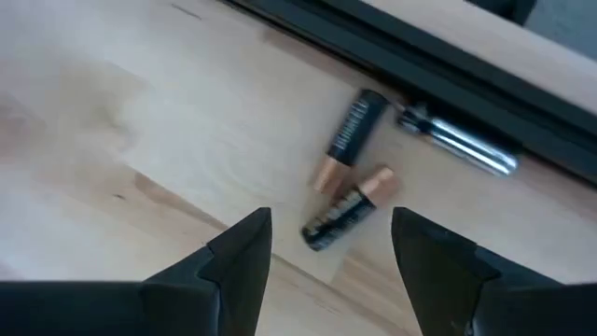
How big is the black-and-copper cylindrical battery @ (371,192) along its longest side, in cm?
It's 5 cm long.
